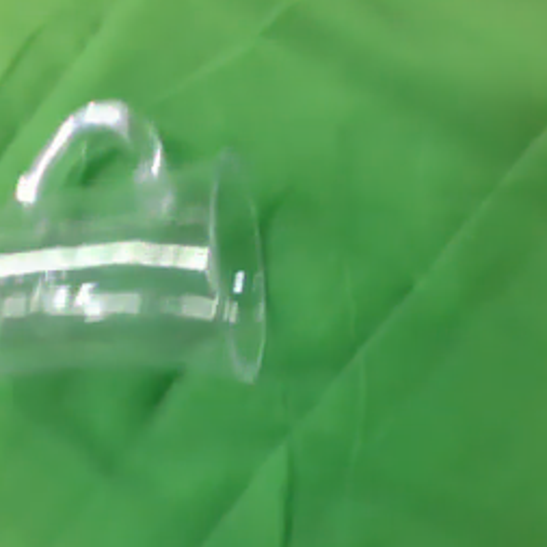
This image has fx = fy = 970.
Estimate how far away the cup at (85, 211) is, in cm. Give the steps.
True span ~ 11.5 cm
Opposite edges: (81, 365), (89, 104)
Span in pixels = sqrt((89 - 81)**2 + (365 - 104)**2) = 261 px
Depth = focal length * true span / span in pixels = 970 * 11.5 / 261 = 42.7 cm
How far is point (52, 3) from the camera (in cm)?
43.0
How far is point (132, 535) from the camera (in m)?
0.437
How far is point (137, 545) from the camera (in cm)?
43.7
